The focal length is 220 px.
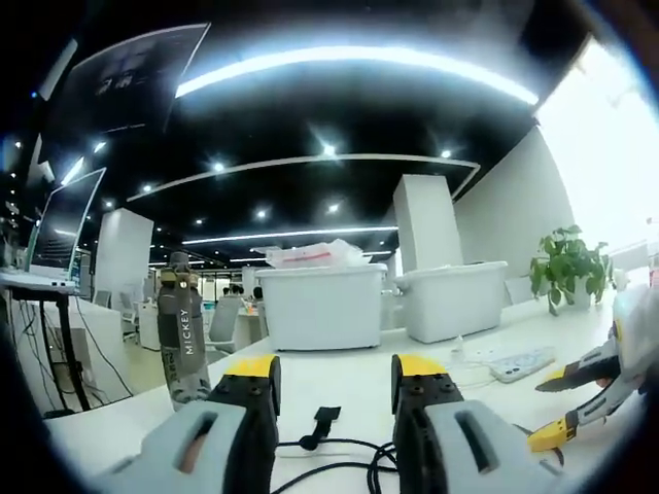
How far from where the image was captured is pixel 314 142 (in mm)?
2720

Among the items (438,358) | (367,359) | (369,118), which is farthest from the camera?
(369,118)

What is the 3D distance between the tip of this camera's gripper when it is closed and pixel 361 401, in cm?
26.9

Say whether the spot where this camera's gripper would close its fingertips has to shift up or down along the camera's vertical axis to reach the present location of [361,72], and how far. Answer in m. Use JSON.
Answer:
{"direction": "up", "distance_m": 1.903}

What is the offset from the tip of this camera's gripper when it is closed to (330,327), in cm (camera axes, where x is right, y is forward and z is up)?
(-2.1, 53.9, -19.4)

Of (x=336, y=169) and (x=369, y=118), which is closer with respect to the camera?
(x=369, y=118)

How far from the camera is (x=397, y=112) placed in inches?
86.33

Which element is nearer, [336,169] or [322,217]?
[336,169]

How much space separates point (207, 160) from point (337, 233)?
3.511 meters

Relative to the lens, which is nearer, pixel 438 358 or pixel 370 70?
pixel 438 358

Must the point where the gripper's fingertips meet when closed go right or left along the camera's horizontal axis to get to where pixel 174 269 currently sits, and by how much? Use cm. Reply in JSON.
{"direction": "left", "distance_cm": 21.0}

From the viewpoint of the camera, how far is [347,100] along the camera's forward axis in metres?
2.055

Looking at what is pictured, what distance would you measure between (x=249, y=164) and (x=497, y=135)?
3662mm

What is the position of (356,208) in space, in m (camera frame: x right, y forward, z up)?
(0.415, 4.597, 0.917)

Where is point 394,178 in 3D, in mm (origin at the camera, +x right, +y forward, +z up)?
(1015, 3599, 1283)

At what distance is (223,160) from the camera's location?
2.797m

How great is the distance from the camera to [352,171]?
340.8 centimetres

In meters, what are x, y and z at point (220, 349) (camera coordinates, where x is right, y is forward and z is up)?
(-0.951, 1.456, -0.802)

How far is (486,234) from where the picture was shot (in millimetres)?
3090

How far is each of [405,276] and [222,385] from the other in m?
0.693

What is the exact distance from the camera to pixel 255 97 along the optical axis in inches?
73.83

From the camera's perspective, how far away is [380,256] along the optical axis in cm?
574.9

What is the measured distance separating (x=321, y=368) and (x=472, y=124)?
10.441 ft

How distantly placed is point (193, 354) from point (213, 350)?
5.532 feet

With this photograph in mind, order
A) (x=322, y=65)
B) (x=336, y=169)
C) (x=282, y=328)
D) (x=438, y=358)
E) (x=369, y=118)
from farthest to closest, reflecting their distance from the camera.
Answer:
(x=336, y=169) > (x=369, y=118) > (x=322, y=65) > (x=282, y=328) > (x=438, y=358)

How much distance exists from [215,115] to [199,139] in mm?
527

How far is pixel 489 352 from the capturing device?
0.399m
